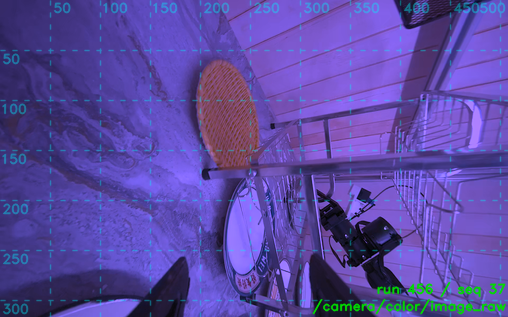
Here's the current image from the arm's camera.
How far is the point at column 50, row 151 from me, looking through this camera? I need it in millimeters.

approximately 125 millimetres

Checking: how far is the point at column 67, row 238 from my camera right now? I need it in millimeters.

approximately 130 millimetres

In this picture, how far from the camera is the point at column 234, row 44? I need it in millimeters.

approximately 362 millimetres

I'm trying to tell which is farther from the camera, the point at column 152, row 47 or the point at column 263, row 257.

the point at column 263, row 257

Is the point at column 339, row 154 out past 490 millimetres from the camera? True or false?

true

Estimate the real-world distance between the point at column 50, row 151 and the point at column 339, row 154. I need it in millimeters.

approximately 822 millimetres

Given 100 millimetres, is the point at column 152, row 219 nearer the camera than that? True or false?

false

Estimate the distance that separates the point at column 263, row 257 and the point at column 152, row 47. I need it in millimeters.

approximately 383 millimetres

